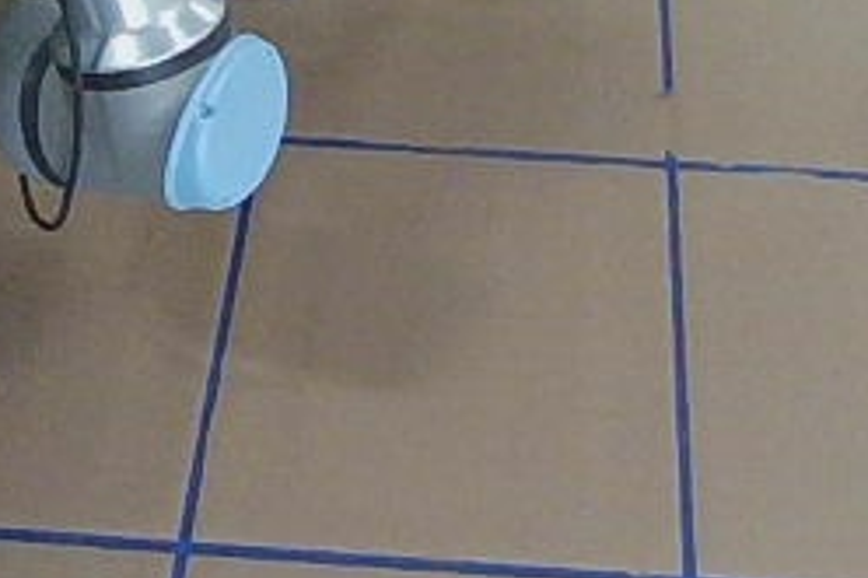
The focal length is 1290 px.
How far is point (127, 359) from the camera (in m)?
1.119
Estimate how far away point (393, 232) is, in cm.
119.0
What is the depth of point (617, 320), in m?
1.141
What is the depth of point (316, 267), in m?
1.172
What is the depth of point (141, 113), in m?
0.802
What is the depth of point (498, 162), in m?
1.238
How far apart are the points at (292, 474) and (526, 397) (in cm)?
20.7
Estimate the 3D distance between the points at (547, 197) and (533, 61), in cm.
16.7
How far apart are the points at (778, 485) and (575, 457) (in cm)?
16.6
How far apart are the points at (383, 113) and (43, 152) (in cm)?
46.5
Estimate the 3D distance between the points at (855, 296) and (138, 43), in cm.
69.6
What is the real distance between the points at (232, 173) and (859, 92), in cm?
72.8
